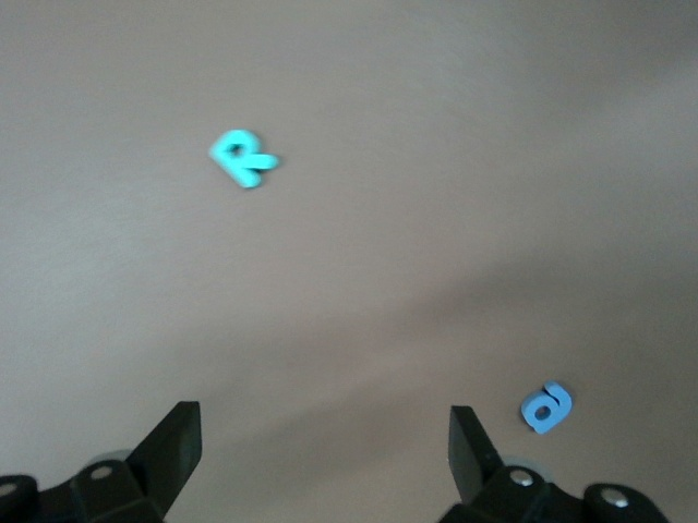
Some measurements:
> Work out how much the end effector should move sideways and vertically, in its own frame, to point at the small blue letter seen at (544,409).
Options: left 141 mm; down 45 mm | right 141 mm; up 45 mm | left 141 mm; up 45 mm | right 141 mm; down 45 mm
right 141 mm; down 45 mm
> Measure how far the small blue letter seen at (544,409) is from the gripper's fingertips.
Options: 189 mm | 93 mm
189 mm
